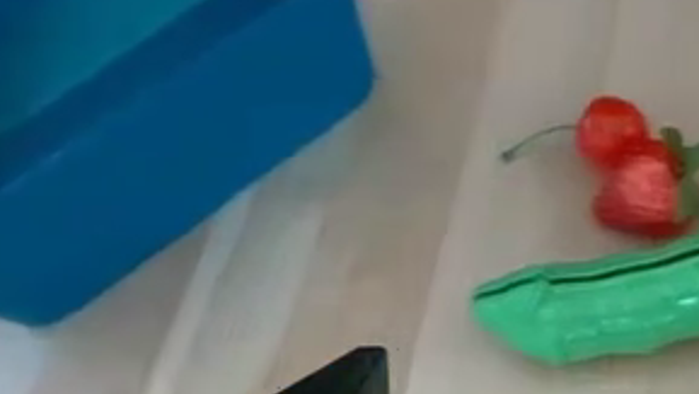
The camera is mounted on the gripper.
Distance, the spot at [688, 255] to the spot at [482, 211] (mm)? roughly 81 millimeters
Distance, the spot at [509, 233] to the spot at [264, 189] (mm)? roughly 101 millimeters
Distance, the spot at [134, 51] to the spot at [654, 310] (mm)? roughly 270 millimeters
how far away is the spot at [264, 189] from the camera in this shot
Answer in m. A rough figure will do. About 0.31 meters from the camera.
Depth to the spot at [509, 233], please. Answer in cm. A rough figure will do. I'd say 26 centimeters.
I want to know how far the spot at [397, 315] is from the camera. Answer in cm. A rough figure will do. Roughly 26 centimeters from the viewpoint.
